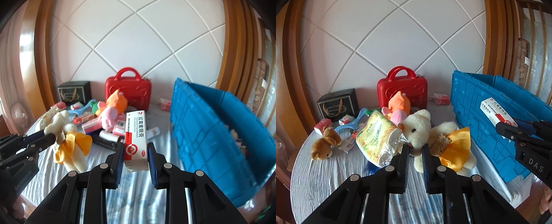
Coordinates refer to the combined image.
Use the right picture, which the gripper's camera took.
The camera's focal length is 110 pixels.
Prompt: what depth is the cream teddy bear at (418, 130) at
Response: 12.3cm.

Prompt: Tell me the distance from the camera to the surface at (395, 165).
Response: 8.1cm.

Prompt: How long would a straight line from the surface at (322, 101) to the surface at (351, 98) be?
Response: 21.7cm.

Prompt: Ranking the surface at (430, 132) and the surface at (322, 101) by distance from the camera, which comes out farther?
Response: The surface at (322, 101).

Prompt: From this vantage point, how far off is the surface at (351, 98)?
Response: 63.9cm.

